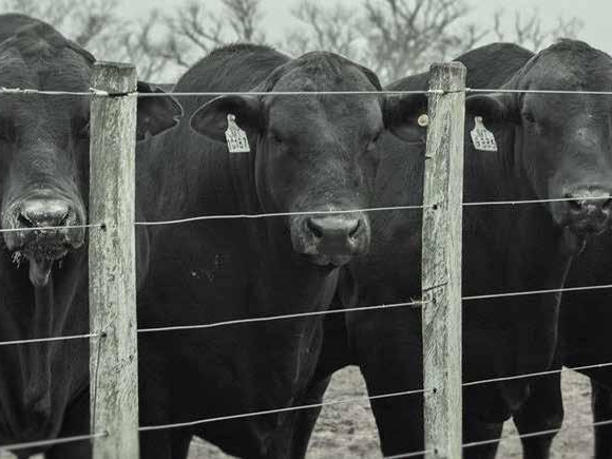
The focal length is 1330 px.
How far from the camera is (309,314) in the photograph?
19.3 feet

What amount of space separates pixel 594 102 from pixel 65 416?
8.89 feet

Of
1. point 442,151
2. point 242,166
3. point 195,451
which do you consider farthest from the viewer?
point 195,451

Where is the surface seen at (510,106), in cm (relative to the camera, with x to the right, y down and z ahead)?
(97, -59, 625)

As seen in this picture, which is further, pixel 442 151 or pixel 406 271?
pixel 406 271

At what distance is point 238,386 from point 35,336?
1200 mm

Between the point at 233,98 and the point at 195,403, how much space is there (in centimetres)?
146

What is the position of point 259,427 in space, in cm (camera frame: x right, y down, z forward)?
(-21, 91, 611)

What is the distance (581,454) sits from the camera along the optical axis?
8.23 m

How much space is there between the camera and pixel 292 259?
580cm

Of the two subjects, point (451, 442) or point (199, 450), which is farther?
point (199, 450)

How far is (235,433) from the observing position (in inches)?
242

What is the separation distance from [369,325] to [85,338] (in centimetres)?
157

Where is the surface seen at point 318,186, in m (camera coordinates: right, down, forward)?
(0.05, -0.17, 5.36)

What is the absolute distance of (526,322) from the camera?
248 inches

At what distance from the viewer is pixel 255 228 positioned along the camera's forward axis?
5939 millimetres

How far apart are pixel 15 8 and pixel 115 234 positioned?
43888 millimetres

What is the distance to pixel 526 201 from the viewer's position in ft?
19.5

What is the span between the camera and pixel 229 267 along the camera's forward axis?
5989mm

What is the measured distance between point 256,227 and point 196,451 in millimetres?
2705

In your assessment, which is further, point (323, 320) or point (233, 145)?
point (323, 320)

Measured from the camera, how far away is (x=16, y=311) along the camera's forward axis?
204 inches

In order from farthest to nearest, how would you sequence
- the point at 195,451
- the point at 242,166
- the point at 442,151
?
the point at 195,451
the point at 242,166
the point at 442,151
